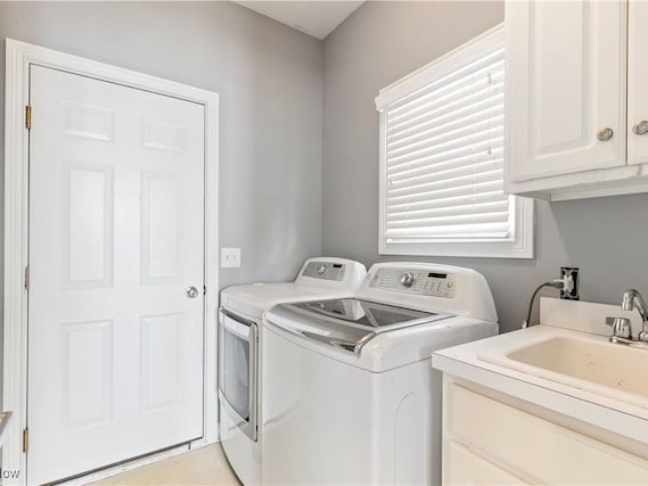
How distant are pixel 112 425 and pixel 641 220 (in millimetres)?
2512

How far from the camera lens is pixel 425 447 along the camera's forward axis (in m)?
1.10

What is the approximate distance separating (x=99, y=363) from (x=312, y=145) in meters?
1.96

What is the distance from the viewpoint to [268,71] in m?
2.39

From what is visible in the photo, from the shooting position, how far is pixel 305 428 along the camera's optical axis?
47.5 inches

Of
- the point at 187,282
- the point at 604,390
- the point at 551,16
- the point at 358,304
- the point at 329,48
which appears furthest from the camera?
the point at 329,48

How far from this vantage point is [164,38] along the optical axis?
2.00 meters

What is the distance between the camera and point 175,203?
201 cm

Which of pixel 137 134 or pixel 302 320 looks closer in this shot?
pixel 302 320

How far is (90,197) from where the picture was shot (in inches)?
69.2

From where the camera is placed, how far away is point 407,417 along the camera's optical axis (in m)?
1.04

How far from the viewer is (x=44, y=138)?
1639mm

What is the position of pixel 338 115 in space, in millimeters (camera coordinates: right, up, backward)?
(108, 939, -2476)

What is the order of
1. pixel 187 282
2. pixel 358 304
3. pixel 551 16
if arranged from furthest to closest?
1. pixel 187 282
2. pixel 358 304
3. pixel 551 16

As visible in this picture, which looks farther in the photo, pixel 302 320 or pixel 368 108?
pixel 368 108

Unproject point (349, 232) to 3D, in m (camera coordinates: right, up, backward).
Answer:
(0.18, 0.07, -2.37)

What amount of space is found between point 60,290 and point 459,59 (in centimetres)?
226

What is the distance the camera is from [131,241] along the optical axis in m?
1.86

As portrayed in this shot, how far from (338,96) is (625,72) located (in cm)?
185

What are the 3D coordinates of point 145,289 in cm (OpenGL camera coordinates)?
(-102, -27, -191)

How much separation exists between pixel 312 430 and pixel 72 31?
2.23 m

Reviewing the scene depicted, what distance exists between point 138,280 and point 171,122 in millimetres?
949

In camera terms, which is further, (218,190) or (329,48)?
(329,48)
